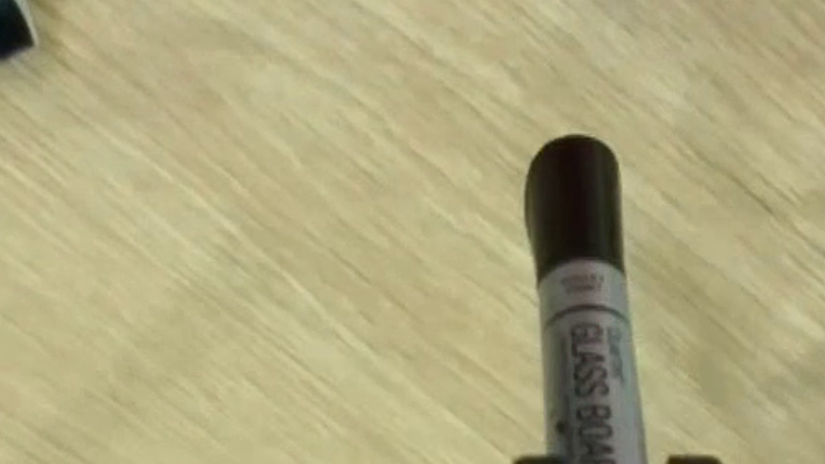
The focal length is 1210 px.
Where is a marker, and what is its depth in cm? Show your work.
Location: (572, 181)
Endpoints: (546, 414), (639, 404)
Span in pixels = √((639 - 546)² + (414 - 404)²) = 94 px
Actual span ≈ 1.4 cm
Distance from the camera = focal length × actual span / span in pixels = 1210 × 1.4 / 94 = 18.0 cm
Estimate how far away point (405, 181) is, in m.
0.337
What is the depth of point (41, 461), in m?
0.374
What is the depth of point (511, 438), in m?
0.358
